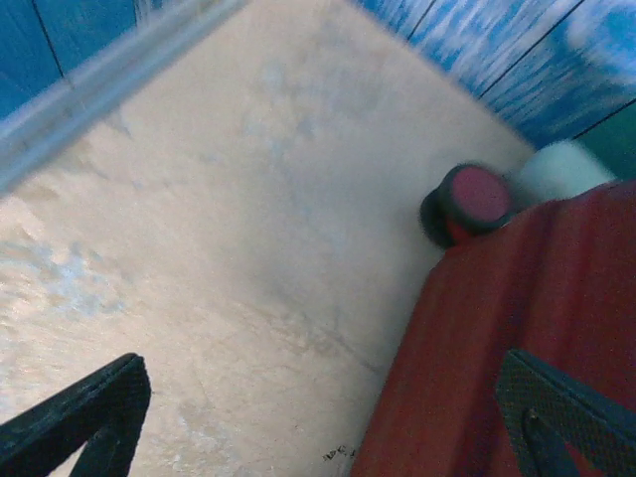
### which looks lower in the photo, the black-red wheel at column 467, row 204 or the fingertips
The fingertips are lower in the photo.

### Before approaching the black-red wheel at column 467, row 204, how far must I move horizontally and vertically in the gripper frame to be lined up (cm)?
The in-plane displacement from the gripper axis to the black-red wheel at column 467, row 204 amounts to 10.2 cm right and 2.9 cm down.

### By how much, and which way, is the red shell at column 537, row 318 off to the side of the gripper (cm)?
Lining my fingers up with the red shell at column 537, row 318 takes a sideways move of 9.1 cm right.

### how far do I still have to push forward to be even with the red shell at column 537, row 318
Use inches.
To be level with the red shell at column 537, row 318, the gripper must still advance 2.4 in.

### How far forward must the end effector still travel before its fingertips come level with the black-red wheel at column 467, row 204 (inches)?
The approach depth from the fingertips to the black-red wheel at column 467, row 204 is about 7.2 in.

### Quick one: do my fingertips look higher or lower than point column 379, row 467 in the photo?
The fingertips are higher in the photo.

